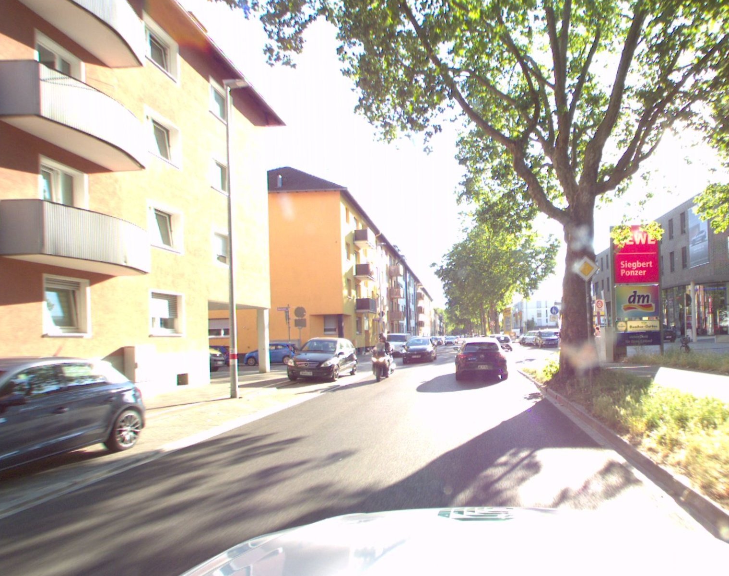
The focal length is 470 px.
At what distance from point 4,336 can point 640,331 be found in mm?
20576

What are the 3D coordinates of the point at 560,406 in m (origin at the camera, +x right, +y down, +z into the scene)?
(4.11, 2.44, 8.92)

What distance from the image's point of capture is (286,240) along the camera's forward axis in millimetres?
37023

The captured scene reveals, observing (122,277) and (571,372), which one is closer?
(571,372)

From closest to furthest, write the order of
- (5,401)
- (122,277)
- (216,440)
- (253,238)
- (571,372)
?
1. (5,401)
2. (216,440)
3. (571,372)
4. (122,277)
5. (253,238)

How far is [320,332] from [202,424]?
87.5 feet

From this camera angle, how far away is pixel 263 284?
74.4ft

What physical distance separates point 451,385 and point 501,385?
5.33 ft

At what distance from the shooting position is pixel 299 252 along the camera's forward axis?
36726mm

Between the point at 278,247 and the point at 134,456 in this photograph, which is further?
the point at 278,247

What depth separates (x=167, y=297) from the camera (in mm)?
16504

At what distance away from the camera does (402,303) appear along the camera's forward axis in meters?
68.1

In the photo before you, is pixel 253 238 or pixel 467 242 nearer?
pixel 253 238

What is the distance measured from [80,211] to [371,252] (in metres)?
36.4

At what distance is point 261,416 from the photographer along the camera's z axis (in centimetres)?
1045

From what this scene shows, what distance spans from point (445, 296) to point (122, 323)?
55801mm

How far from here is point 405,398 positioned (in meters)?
11.3

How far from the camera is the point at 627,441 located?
5280 mm

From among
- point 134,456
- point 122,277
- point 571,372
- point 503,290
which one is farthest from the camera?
point 503,290

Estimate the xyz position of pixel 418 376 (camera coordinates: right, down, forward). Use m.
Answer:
(2.15, 3.31, 17.32)

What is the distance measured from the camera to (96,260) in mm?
12012

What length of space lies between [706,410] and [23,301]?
43.2 ft

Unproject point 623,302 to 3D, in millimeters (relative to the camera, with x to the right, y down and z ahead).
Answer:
(11509, 577, 18759)
